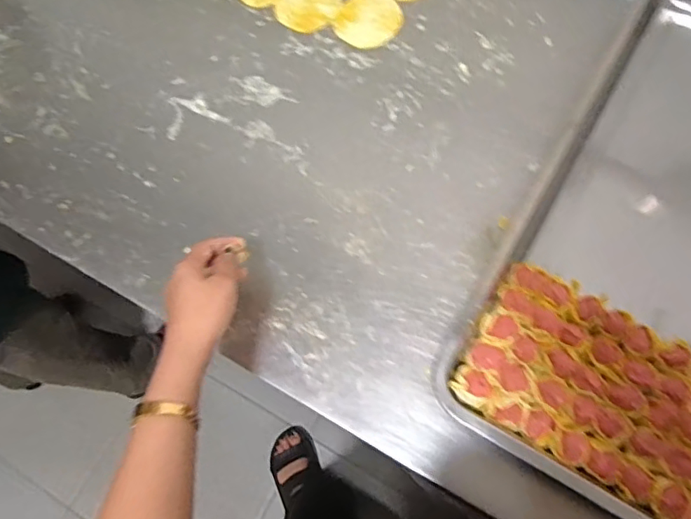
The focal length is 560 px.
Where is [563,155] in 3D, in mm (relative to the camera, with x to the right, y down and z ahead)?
(218, -105, 544)

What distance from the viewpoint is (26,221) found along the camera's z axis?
63.7 centimetres

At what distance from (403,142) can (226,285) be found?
0.269m

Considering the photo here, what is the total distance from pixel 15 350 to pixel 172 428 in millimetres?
676

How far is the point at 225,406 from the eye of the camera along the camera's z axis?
1.253m

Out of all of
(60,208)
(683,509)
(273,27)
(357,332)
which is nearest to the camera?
(683,509)

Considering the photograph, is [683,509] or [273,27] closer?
[683,509]

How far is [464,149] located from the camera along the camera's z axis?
61.4 cm

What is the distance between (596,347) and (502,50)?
367mm

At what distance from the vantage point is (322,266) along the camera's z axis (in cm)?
58.6

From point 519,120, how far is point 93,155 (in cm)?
49.5

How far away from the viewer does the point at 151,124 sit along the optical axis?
2.199 ft

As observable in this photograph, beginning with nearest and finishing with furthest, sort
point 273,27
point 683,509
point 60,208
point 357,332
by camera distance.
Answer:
point 683,509 → point 357,332 → point 60,208 → point 273,27

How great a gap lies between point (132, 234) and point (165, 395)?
26.1cm

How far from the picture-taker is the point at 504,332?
509mm

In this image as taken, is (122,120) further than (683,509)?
Yes

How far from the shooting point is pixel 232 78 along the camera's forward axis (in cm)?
68.4

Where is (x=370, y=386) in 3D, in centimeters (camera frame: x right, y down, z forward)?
(2.5, 12.0, 54.1)

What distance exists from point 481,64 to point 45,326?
803mm

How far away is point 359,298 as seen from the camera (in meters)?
0.570

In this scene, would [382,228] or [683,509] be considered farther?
[382,228]

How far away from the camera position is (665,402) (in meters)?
0.479

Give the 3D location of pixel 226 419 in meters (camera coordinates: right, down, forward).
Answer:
(-0.257, 0.346, 1.255)
